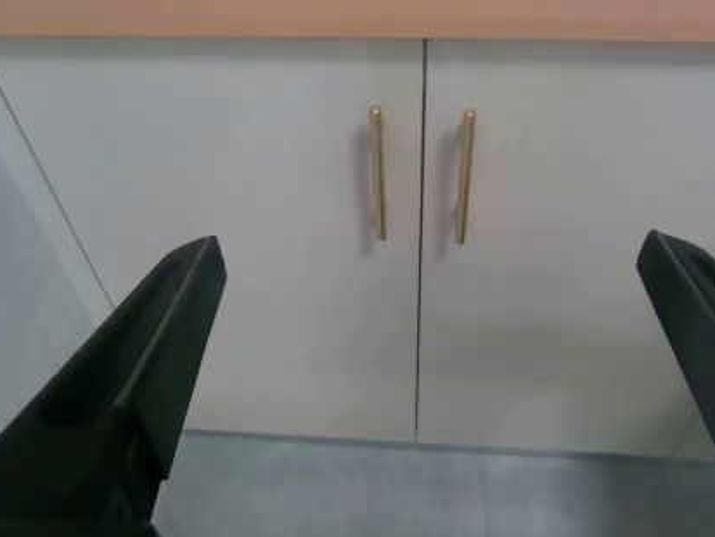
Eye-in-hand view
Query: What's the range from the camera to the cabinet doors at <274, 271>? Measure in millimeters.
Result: 658 millimeters.
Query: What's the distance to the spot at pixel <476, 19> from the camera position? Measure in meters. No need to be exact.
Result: 0.43 meters.
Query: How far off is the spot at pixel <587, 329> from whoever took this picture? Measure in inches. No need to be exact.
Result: 27 inches.
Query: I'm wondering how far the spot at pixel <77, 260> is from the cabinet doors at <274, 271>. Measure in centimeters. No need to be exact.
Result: 23 centimeters.
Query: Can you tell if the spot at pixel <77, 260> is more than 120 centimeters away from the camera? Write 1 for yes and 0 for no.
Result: 0
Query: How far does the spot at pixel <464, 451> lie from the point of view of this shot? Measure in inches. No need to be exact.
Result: 39 inches.
